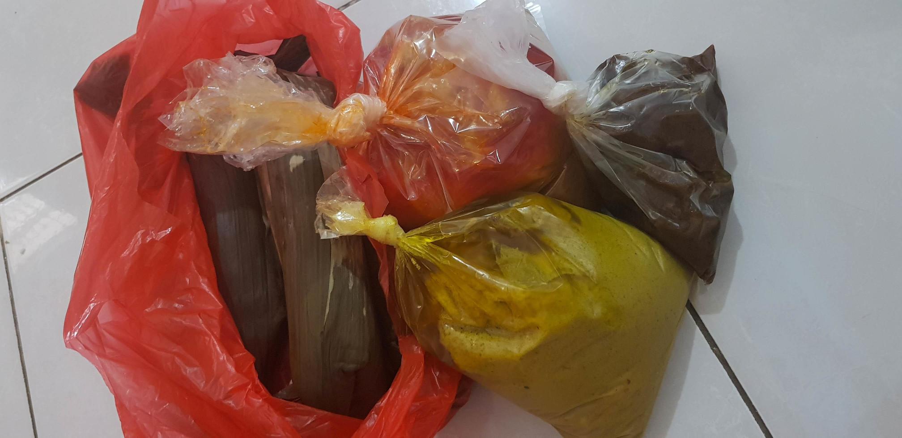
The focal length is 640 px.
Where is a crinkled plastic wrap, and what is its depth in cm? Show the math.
Pixel: (386, 124)
Endpoints: (177, 105), (567, 138)
Apparent span = √((567 − 177)² + (138 − 105)²) = 391 px
Physical span ≈ 22.9 cm
Distance = focal length × physical span / apparent span = 640 × 22.9 / 391 = 37.5 cm
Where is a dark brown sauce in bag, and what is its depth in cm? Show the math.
Pixel: (659, 149)
Endpoints: (631, 53), (703, 279)
Apparent span = √((703 − 631)² + (279 − 53)²) = 237 px
Physical span ≈ 13.8 cm
Distance = focal length × physical span / apparent span = 640 × 13.8 / 237 = 37.3 cm
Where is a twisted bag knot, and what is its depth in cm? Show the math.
Pixel: (355, 119)
Endpoints: (331, 142), (378, 97)
Apparent span = √((378 − 331)² + (142 − 97)²) = 65 px
Physical span ≈ 3.7 cm
Distance = focal length × physical span / apparent span = 640 × 3.7 / 65 = 36.4 cm
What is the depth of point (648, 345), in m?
0.361
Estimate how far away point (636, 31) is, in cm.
44.4
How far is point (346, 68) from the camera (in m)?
0.412
